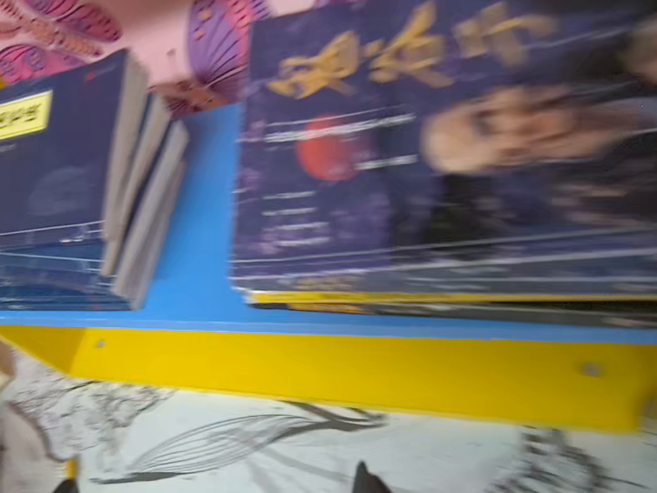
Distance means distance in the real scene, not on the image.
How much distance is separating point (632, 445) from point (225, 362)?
0.286m

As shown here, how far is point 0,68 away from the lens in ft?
1.653

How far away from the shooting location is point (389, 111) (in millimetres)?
218

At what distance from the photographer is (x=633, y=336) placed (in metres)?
0.218

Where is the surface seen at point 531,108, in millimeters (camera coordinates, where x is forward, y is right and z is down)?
(205, 79, -53)

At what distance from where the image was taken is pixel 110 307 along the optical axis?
0.886 feet

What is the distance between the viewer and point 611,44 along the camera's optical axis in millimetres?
209

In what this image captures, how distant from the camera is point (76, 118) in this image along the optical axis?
0.266m

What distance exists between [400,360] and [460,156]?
0.198 m

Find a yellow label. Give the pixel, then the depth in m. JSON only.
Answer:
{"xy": [7, 120], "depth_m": 0.285}

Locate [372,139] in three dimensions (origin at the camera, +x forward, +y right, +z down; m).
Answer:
(0.214, 0.018, -0.047)

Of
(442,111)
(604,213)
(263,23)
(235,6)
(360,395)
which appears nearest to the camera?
(604,213)

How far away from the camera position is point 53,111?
27.3cm

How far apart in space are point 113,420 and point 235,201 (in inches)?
11.87

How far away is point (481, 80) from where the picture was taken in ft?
0.708

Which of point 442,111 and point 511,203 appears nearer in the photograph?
point 511,203

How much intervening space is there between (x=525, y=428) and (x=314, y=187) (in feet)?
0.759

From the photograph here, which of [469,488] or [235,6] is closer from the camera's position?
[469,488]
